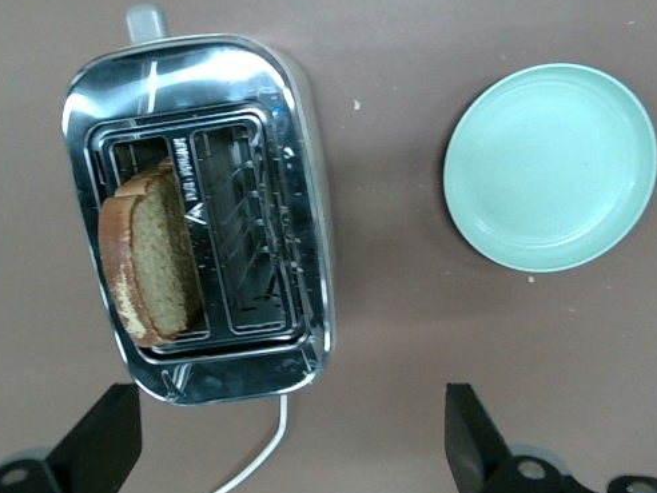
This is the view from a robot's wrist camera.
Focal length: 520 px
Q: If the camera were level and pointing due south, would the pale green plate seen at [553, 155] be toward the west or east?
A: west
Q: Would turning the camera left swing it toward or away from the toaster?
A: toward
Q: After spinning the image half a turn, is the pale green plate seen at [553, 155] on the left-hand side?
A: yes
